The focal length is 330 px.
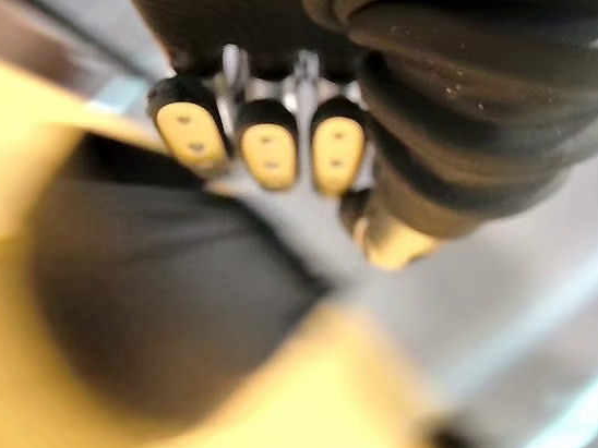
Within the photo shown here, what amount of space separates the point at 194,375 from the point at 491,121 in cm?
12.6

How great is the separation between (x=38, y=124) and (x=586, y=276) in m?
0.95

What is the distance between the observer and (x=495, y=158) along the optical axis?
51 mm

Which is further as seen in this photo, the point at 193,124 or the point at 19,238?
the point at 19,238

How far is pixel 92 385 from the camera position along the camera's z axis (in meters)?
0.10

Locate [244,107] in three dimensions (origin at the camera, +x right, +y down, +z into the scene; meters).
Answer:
(-0.014, -0.031, 0.086)

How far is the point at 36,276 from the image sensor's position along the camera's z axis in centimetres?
11.3

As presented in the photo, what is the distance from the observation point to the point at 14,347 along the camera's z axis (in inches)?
3.66

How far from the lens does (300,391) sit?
17.6cm

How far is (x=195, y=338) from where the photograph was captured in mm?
138

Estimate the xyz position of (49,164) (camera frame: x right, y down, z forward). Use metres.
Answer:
(-0.122, -0.029, 0.158)

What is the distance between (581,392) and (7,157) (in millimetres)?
1000

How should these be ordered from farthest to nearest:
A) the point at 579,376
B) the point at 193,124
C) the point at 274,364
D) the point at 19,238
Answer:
the point at 579,376
the point at 274,364
the point at 19,238
the point at 193,124

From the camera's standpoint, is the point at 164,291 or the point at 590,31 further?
the point at 164,291

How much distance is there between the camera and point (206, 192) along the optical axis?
0.722 feet

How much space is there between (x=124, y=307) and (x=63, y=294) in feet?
0.07

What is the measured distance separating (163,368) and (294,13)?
0.12 meters

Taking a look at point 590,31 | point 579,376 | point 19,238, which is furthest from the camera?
point 579,376

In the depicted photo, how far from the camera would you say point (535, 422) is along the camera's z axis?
71.6 cm

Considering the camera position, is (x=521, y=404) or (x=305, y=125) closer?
(x=305, y=125)

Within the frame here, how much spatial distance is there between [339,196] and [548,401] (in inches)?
34.84

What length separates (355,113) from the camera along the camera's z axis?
0.08m

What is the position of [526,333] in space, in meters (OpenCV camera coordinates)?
(0.492, 0.236, 0.731)
